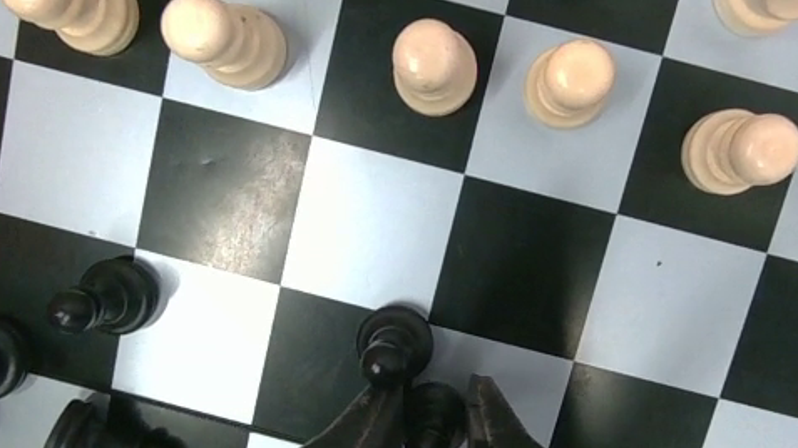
Q1. Width of the black pawn at x=107, y=305 please.
A1. 1.4 cm

Q2. Sanity check: how long is the black pawn at x=107, y=305 really?
A2. 2.3 cm

Q3. Tell me how far it is between the board at x=718, y=338 and the black pawn at x=107, y=305.
A3. 12.4 cm

Q4. How far is the black pawn at x=107, y=305 from me, looking through this camera?
A4. 14.2 cm

